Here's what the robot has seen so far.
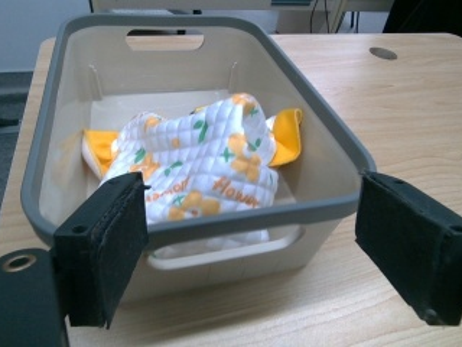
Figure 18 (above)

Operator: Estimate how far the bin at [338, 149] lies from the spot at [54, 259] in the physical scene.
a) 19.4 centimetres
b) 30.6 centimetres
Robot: a
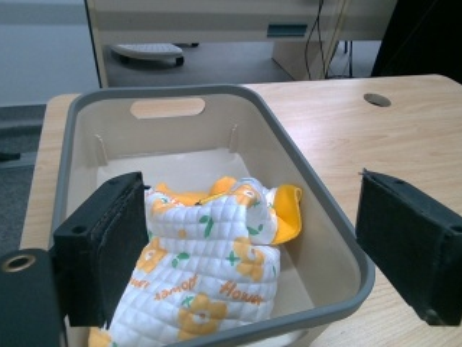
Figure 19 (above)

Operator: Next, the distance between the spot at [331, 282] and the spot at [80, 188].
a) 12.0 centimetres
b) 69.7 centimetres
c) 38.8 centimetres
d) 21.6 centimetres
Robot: d
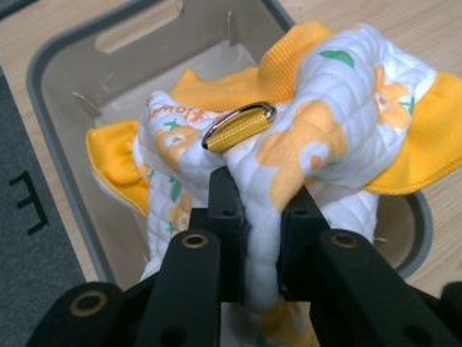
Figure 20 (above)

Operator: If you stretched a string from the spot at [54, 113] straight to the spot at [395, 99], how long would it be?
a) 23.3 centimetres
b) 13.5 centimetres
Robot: a
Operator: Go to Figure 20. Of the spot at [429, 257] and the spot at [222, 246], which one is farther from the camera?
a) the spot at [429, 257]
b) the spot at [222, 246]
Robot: a
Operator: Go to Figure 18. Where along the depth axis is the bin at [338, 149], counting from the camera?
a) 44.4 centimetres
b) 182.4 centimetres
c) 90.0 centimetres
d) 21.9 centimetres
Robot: d
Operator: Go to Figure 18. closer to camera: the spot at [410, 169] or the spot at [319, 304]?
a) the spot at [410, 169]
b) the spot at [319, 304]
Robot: b
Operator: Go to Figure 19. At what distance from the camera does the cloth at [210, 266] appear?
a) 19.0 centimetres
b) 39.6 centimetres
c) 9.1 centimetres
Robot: a
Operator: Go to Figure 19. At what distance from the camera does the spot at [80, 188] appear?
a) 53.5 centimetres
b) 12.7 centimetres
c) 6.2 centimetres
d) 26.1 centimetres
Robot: d
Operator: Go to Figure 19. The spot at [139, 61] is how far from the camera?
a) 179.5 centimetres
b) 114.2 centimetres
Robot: a
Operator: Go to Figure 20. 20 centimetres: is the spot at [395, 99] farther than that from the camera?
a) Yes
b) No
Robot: b
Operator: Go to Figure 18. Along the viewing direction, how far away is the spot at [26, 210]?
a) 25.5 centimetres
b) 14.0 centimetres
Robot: b
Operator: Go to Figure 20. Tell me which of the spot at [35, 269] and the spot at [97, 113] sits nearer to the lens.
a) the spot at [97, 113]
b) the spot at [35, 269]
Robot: a
